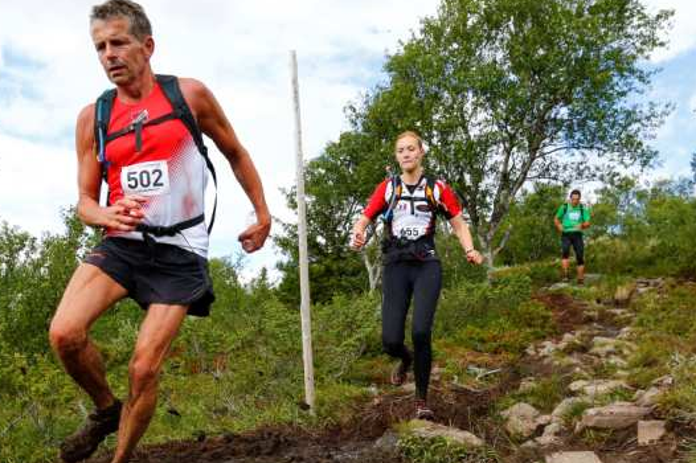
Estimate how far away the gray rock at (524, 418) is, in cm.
452.7
